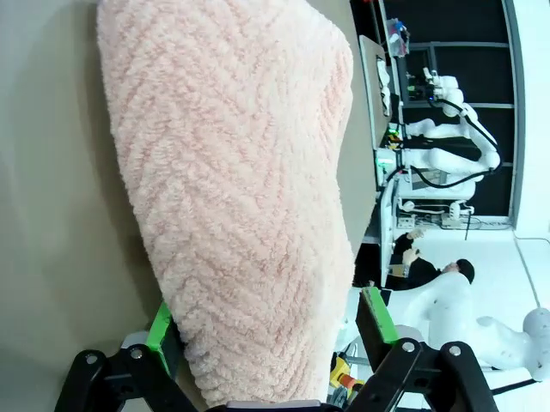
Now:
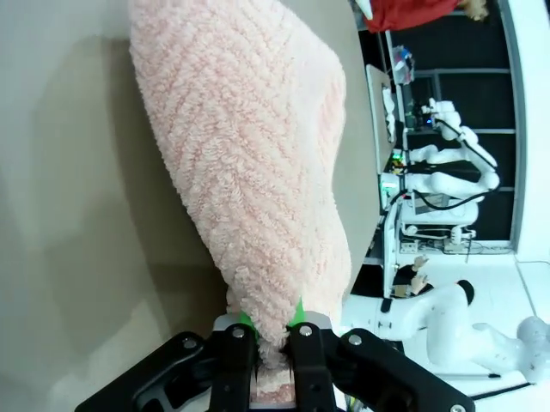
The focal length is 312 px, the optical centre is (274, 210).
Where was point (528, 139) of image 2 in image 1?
[526, 115]
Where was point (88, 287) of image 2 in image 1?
out of view
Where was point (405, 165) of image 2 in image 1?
[401, 139]
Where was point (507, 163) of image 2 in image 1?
[506, 138]
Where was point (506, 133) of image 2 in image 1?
[504, 108]
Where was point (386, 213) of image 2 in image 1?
[382, 189]
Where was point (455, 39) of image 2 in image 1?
[451, 12]
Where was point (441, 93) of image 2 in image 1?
[437, 66]
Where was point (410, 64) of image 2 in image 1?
[405, 37]
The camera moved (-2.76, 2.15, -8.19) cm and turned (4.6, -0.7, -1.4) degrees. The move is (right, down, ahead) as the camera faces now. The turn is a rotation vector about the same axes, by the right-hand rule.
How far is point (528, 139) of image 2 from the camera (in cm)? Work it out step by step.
Match in image 1: (526, 115)
Lens distortion: too large to triangulate
Depth by eye ≈ 303.3 cm
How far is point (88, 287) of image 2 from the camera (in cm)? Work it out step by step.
Match in image 1: out of view, so can't triangulate
Depth by eye ≈ 11.8 cm
